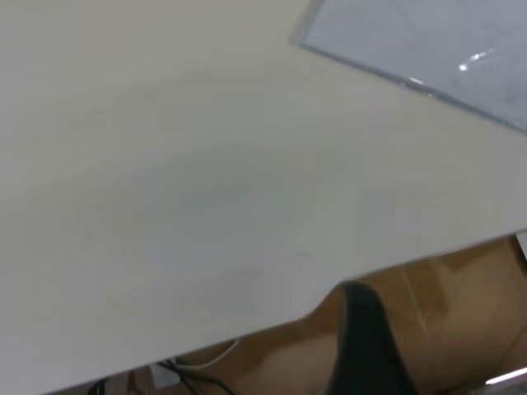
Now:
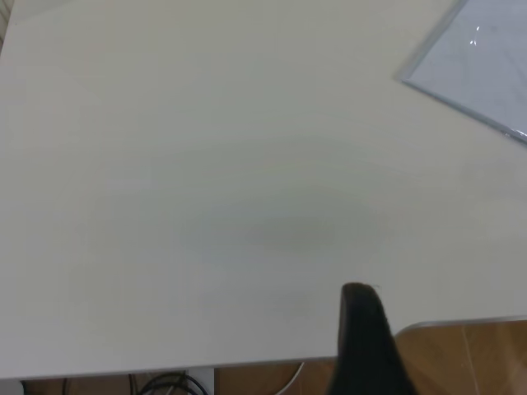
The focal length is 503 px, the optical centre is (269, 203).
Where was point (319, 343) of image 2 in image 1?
[259, 318]
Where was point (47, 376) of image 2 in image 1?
out of view
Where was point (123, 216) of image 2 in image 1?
[38, 232]
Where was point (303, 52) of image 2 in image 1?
[192, 25]
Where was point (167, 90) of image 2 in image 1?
[56, 88]
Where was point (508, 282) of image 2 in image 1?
[418, 226]
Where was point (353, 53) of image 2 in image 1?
[243, 19]
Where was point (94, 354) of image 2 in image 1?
[40, 376]
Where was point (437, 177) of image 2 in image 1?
[342, 136]
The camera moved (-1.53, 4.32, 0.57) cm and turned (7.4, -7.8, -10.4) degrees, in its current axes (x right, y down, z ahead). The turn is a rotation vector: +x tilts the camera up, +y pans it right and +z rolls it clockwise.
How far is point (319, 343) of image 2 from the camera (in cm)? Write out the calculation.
Same point in image 1: (259, 318)
Lens distortion: small
With the camera's turn undone = (259, 318) rotated by (-7.4, 7.8, 10.4) degrees = (301, 392)
Parallax in y = 392 − 343 = 49 px
Pixels from centre = 392 − 203 = 189 px
Depth = (focal length × move down − pixels from centre × move ahead) / parallax = (503 × 4.32 − 189 × 0.57) / 49 = (2172.96 − 107.73) / 49 = 2065.23 / 49 = 42.1 cm
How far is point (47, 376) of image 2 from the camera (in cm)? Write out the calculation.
Same point in image 1: out of view, so can't triangulate
Depth by eye ≈ 42.7 cm
